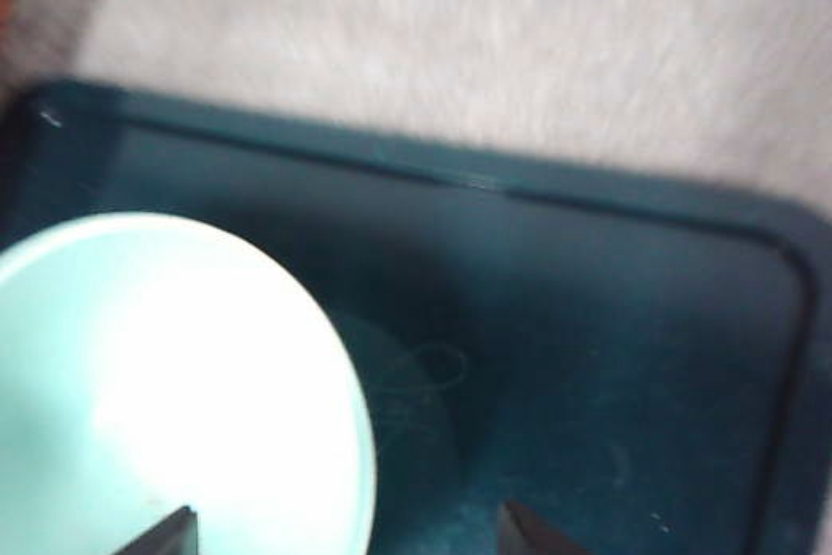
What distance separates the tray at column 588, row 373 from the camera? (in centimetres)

18.9

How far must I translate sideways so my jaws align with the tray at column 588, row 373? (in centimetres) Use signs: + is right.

+6.3

